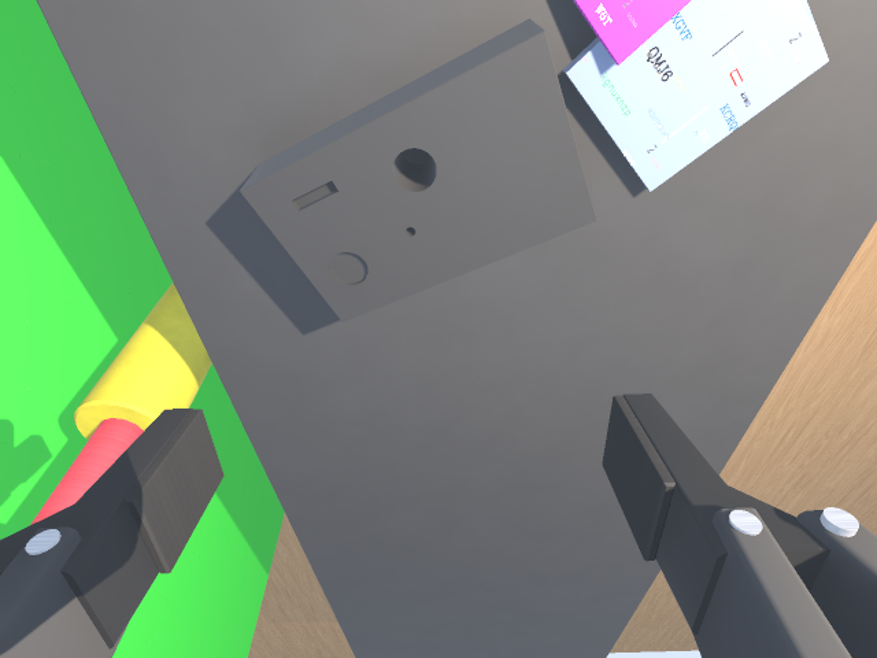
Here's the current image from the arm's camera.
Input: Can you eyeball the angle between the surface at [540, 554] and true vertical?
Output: Approx. 90 deg
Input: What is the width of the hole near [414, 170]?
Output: Approx. 1.0 in
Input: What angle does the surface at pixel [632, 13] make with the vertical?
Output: Approx. 81 deg
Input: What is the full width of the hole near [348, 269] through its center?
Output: Approx. 1.0 in
